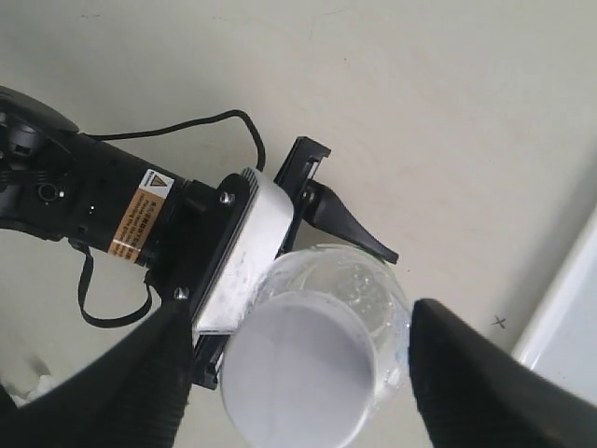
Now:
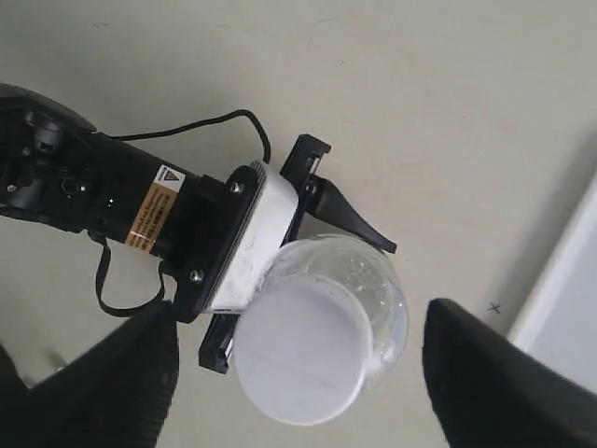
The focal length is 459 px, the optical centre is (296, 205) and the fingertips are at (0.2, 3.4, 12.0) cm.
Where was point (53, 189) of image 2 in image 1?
[29, 195]
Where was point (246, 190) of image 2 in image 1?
[237, 201]
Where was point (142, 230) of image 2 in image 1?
[126, 238]
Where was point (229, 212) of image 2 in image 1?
[219, 223]
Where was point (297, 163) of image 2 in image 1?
[294, 168]
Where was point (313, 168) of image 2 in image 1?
[312, 173]
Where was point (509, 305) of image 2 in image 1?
[515, 320]
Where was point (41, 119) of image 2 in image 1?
[15, 121]
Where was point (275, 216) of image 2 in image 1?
[268, 229]
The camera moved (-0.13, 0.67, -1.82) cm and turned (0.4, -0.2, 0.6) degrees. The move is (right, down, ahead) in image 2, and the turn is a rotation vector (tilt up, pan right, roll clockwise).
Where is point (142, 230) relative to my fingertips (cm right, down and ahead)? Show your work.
Same point in image 1: (126, 238)
Lens distortion: small
Corrected for the turn = (126, 238) rotated by (-0.4, 0.2, -0.6) degrees = (128, 243)
Disparity in x = 128 - 142 = -14 px
Pixels from centre = 128 - 296 = -168 px
Depth = (focal length × move right - pixels from centre × move ahead) / disparity = (459 × (-0.13) - (-168) × (-1.82)) / (-14) = (-59.67 - 305.76) / (-14) = -365.43 / (-14) = 26.1 cm
Right of the camera = (x - centre x) × depth / focal length = (142 - 296) × 26.1 / 459 = -8.8 cm
Down from the camera = (y - centre y) × depth / focal length = (230 - 205) × 26.1 / 459 = 1.4 cm
Offset = (right, down, depth) - fingertips = (-8.8, 1.4, 26.1) - (0.2, 3.4, 12.0) = (-9.0, -2.0, 14.1) cm
Would the fingertips close on that exact spot? no
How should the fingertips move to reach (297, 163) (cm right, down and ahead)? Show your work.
Same point in image 1: (294, 168)
Lens distortion: small
Corrected for the turn = (294, 168) rotated by (-0.4, 0.2, -0.6) degrees = (295, 171)
Disparity in y = 171 - 163 = 8 px, too small to triangulate
Depth by eye ≈ 30.0 cm
Right of the camera = (x - centre x) × depth / focal length = (297 - 296) × 30.0 / 459 = 0.1 cm
Down from the camera = (y - centre y) × depth / focal length = (163 - 205) × 30.0 / 459 = -2.7 cm
Offset = (right, down, depth) - fingertips = (0.1, -2.7, 30.0) - (0.2, 3.4, 12.0) = (-0.1, -6.1, 18.0) cm
Would the fingertips close on that exact spot? no
